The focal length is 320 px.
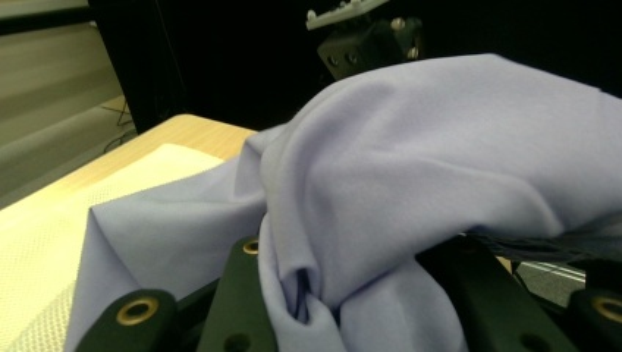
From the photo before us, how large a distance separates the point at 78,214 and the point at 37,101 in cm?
122.8

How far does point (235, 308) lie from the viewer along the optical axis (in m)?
0.06

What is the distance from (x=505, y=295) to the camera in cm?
6.0

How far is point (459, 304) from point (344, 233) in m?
0.03

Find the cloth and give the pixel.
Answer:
(440,160)

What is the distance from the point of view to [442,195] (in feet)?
0.21

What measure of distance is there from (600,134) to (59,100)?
5.595ft

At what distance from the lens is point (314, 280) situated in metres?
0.07

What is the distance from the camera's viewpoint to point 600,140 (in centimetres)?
6.4

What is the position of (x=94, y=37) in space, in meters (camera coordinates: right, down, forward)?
(-0.941, -0.604, 1.371)

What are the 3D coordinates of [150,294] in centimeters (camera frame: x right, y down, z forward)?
(-3.3, 2.4, 6.5)

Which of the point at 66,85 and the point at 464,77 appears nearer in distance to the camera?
the point at 464,77

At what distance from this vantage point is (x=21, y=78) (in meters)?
1.18

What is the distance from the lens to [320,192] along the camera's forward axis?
2.83 inches

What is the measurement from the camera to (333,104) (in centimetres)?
7.3

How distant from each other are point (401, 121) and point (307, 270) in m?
0.04

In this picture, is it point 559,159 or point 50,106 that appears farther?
point 50,106

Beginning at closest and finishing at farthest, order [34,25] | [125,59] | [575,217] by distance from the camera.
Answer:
[575,217] → [34,25] → [125,59]
